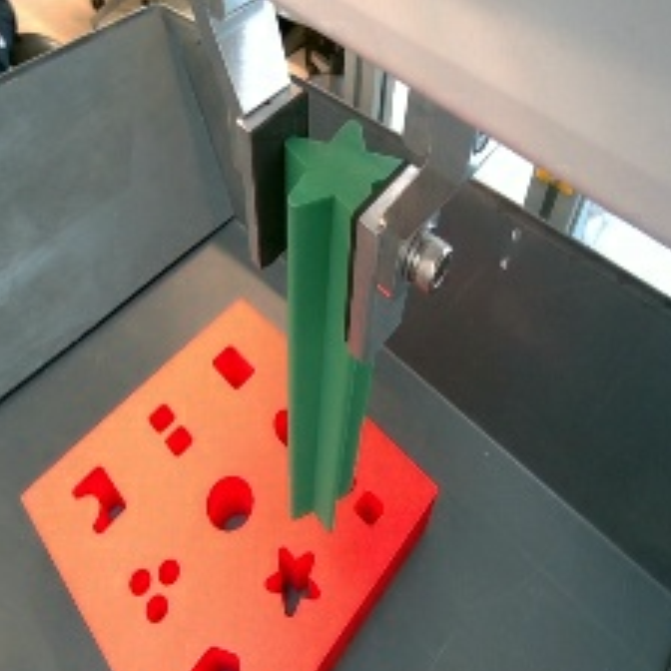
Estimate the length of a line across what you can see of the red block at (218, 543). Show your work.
True size ~ 23.0 cm
Endpoints: (100, 425), (333, 658)
Size in the image = sqrt((333 - 100)**2 + (658 - 425)**2) = 330 px
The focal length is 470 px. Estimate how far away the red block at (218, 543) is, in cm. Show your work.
Distance from the camera = focal length * true size / size in the image = 470 * 23.0 / 330 = 32.8 cm
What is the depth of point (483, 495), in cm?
40.6
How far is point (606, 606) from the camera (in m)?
0.359
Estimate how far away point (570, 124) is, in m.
0.062
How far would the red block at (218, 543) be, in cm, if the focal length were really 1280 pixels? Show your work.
Distance from the camera = focal length * true size / size in the image = 1280 * 23.0 / 330 = 89.2 cm
